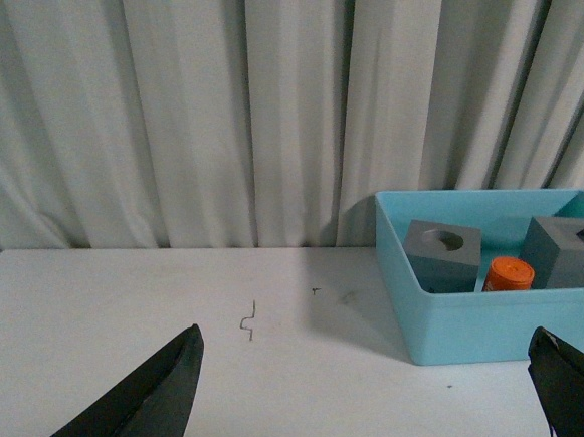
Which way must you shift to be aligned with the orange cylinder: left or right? right
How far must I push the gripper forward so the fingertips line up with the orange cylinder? 0.28 metres
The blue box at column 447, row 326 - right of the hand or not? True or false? true
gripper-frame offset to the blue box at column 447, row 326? right by 0.11 metres, down by 0.19 metres and forward by 0.22 metres
